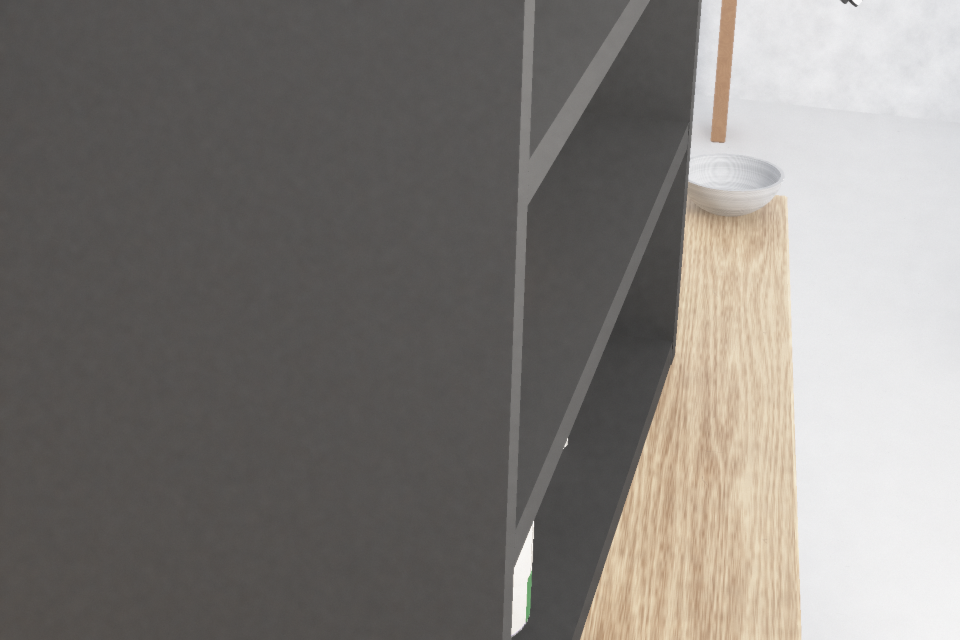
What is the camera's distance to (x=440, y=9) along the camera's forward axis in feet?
1.98

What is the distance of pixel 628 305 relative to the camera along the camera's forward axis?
1.20 metres

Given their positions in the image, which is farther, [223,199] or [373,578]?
[373,578]

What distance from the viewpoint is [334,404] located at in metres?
0.67

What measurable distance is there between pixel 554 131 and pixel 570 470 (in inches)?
15.52

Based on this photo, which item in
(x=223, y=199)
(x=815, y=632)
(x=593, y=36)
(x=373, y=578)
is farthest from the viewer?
(x=815, y=632)

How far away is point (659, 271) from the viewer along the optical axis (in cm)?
118.2

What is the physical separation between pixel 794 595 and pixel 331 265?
16.24 inches

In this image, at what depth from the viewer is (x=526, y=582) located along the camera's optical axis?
88.6cm

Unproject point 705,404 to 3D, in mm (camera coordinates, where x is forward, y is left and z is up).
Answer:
(1157, -140, -52)

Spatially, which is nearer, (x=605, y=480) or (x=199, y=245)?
(x=199, y=245)

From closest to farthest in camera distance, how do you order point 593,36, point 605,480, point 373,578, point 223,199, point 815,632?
point 223,199, point 373,578, point 593,36, point 605,480, point 815,632

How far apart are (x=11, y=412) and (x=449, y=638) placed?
187mm

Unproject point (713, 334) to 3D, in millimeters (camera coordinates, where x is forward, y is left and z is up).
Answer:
(1251, -156, -10)

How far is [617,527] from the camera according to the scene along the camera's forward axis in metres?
1.02

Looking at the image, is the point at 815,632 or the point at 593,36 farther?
the point at 815,632

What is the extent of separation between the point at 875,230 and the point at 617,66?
2.39 m

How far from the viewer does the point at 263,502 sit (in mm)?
698

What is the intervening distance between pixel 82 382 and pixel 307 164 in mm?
131

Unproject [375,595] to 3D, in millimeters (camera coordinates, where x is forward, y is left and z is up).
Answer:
(704, 39, -104)

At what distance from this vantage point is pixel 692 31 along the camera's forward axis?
3.656ft

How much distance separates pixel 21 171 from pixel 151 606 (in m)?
0.18

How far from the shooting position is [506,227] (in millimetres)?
630
